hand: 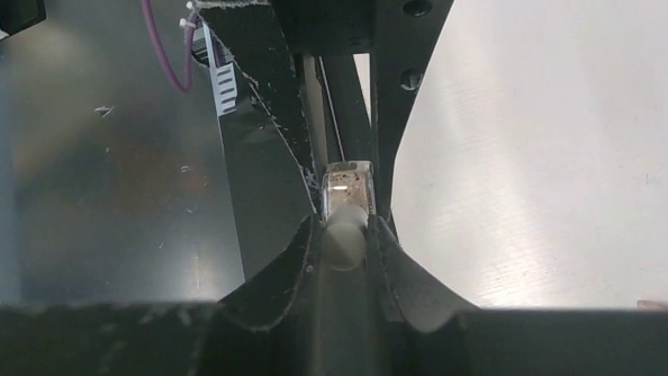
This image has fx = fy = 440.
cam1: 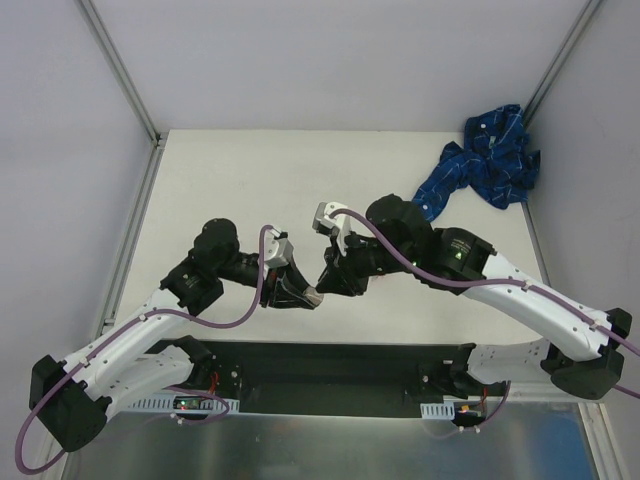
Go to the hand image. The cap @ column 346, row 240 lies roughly 0.006 metres from the fingertips.
